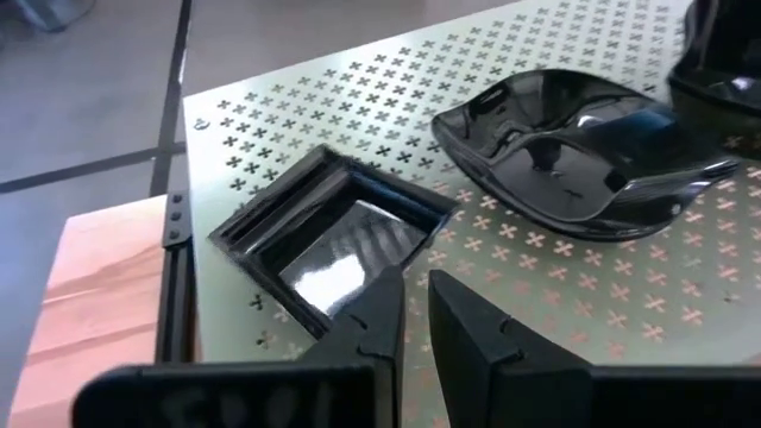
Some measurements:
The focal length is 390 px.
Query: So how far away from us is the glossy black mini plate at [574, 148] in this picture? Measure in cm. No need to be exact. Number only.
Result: 15
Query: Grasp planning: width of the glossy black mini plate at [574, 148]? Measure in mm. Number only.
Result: 89
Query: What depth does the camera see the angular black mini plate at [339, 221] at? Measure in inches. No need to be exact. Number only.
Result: 6
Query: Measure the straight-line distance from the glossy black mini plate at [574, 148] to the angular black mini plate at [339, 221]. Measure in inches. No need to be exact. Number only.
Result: 4
